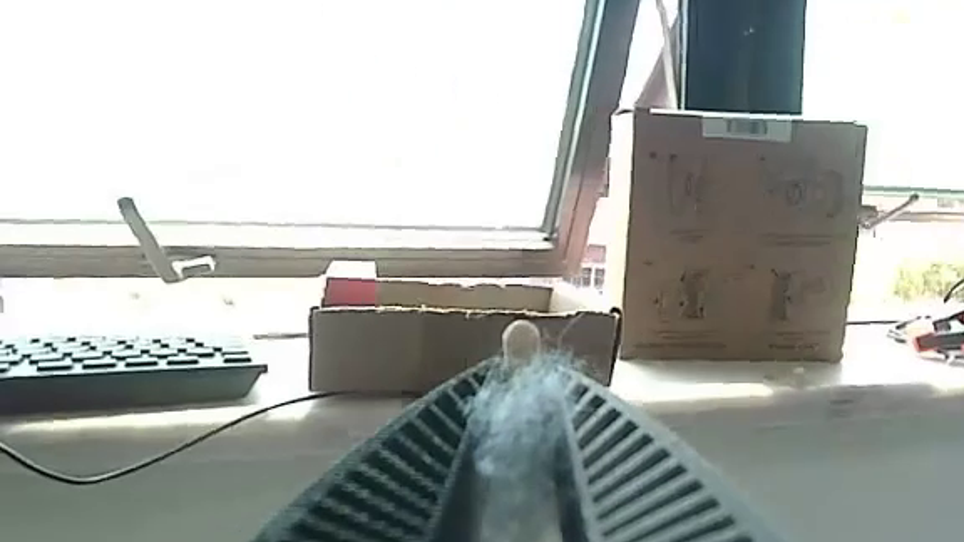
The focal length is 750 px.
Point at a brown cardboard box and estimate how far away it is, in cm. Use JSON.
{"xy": [733, 206], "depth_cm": 56.4}
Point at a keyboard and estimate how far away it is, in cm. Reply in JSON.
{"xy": [51, 373], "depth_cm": 38.1}
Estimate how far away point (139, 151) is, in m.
0.748
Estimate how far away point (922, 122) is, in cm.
108.2
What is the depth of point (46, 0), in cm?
68.0
